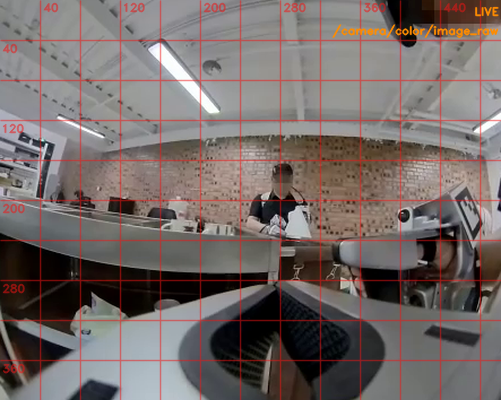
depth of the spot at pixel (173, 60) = 120 centimeters
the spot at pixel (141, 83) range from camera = 184 centimeters
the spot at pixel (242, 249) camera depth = 33 centimeters
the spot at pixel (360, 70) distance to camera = 125 centimeters
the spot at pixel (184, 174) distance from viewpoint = 259 centimeters
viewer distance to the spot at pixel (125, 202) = 262 centimeters
